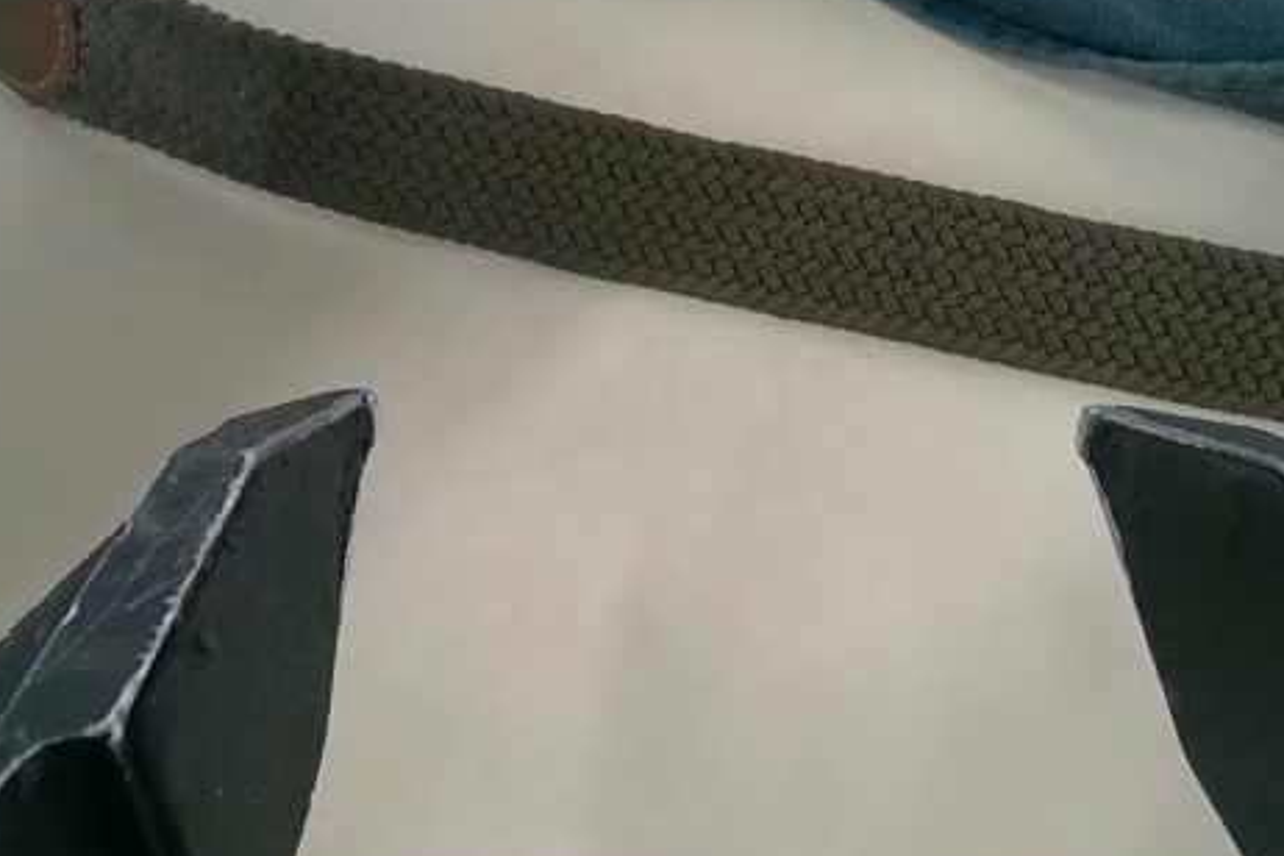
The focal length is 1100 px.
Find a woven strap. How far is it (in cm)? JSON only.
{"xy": [585, 190], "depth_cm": 21.0}
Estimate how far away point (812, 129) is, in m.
0.225
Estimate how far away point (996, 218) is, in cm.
20.9
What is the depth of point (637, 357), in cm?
20.4
